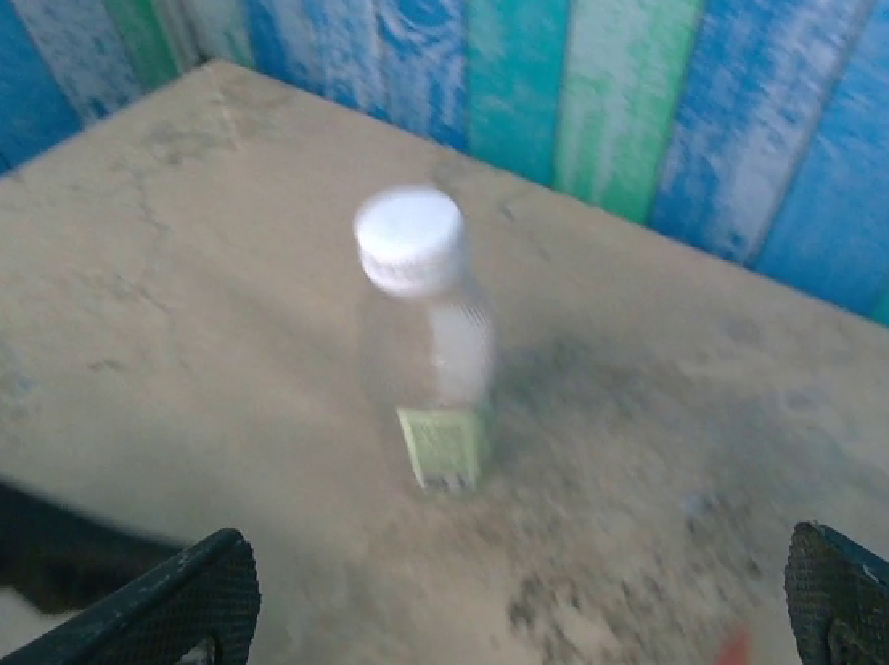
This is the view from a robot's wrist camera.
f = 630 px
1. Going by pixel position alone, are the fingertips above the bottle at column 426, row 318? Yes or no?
No.
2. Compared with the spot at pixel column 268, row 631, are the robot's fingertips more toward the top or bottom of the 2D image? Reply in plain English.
The robot's fingertips are closer to the top edge than the spot at pixel column 268, row 631.
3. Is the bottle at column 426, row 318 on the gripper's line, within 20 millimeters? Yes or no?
no
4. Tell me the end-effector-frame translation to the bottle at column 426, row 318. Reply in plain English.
In gripper coordinates, the offset from the fingertips to the bottle at column 426, row 318 is 38 millimeters left, 34 millimeters down and 158 millimeters forward.
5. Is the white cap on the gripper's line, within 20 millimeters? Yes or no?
no
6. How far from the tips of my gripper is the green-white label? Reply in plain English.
Measured from the fingertips, the green-white label is 210 millimeters away.
